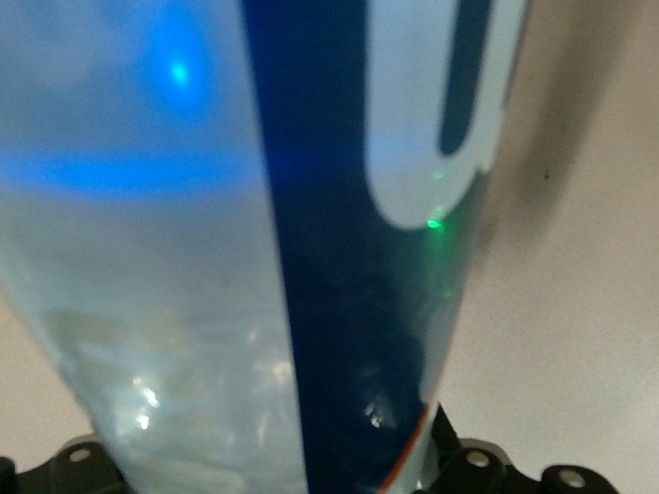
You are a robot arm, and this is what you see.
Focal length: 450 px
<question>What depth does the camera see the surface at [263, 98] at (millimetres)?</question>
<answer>Approximately 88 mm.</answer>
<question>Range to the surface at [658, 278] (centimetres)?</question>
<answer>15.4 cm, roughly.</answer>
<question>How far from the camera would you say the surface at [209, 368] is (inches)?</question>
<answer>About 4.8 in from the camera.</answer>
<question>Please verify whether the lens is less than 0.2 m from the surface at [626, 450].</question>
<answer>no</answer>
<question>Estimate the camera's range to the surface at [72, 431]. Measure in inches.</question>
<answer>Looks like 7.3 in.</answer>
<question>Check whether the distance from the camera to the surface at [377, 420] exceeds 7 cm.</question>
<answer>yes</answer>
